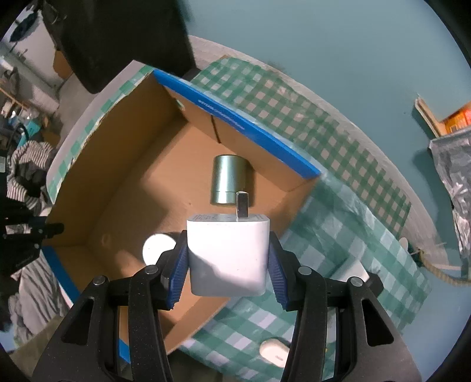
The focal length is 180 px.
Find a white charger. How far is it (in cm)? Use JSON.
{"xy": [228, 259], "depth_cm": 9.7}
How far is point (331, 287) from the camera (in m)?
0.07
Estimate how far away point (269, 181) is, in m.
0.26
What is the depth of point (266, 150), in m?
0.17
